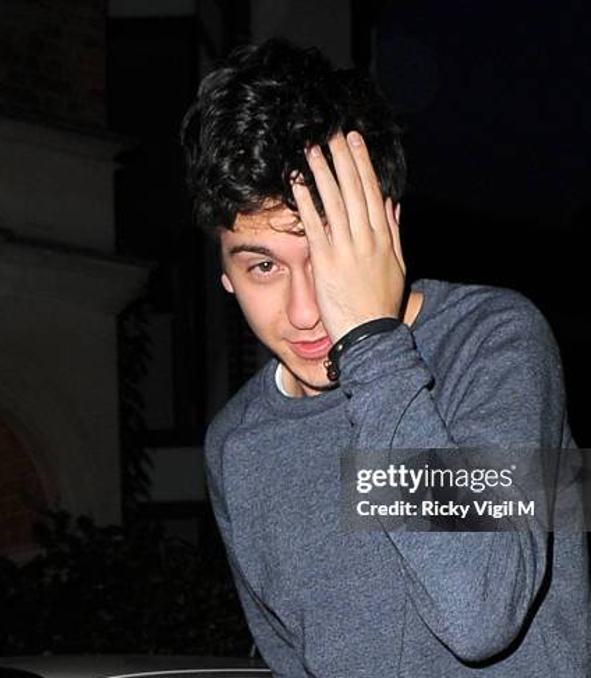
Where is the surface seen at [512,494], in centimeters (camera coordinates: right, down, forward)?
(27, 19, 218)

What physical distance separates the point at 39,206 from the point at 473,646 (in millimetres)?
9274

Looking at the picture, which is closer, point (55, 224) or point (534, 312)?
point (534, 312)

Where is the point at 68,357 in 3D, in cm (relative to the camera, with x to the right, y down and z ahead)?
(-144, 12, 1126)

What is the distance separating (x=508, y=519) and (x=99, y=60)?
982 centimetres

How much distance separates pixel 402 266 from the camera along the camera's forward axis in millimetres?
2348

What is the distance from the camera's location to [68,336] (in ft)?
36.9

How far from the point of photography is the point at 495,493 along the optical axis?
218 cm

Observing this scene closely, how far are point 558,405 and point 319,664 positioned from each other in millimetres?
485

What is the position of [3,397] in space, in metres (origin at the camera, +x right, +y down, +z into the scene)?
(-1.81, 0.36, 10.94)

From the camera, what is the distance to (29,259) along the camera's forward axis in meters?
10.9

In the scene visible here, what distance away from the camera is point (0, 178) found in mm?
10905

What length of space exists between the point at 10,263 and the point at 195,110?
8.30 metres

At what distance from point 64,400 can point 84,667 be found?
750 cm

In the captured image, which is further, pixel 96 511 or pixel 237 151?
pixel 96 511

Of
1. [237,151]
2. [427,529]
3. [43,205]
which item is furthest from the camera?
[43,205]

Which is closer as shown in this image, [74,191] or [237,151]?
[237,151]

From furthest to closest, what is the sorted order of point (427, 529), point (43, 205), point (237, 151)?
point (43, 205), point (237, 151), point (427, 529)

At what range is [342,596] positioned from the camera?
244 centimetres

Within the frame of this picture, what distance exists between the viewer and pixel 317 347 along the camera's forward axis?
8.37ft

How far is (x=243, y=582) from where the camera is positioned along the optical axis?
2.78 meters

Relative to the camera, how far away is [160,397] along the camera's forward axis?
1442 cm

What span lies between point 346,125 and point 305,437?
1.55 ft
